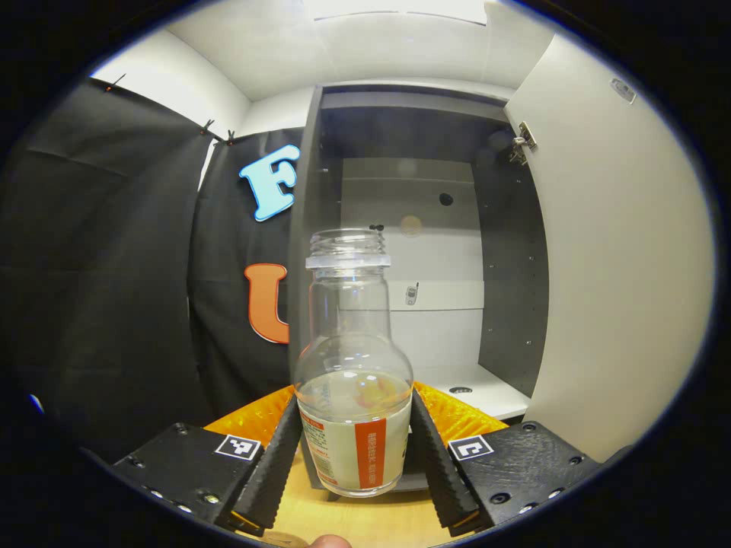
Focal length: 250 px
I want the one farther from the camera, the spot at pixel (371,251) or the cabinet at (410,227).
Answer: the cabinet at (410,227)
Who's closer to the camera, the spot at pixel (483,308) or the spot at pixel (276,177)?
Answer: the spot at pixel (483,308)
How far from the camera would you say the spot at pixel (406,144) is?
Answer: 45.7cm
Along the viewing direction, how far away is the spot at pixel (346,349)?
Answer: 9.9cm
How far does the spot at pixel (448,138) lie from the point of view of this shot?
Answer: 40.2cm
